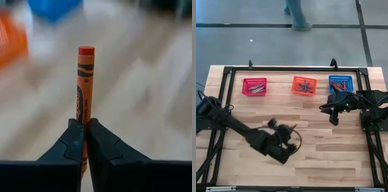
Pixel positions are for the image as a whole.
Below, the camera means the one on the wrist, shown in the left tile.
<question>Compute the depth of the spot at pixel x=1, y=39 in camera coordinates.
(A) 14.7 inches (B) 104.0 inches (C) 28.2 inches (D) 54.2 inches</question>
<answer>A</answer>
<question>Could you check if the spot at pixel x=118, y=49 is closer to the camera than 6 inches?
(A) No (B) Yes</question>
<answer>A</answer>
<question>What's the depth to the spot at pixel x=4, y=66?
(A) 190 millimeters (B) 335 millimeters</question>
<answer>B</answer>
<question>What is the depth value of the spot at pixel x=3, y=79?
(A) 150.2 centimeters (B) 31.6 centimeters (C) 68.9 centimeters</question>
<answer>B</answer>
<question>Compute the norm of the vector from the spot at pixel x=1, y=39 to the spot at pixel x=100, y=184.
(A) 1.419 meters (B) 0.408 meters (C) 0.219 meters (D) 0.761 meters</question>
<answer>B</answer>
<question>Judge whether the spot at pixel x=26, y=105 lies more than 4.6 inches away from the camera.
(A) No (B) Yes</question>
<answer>B</answer>
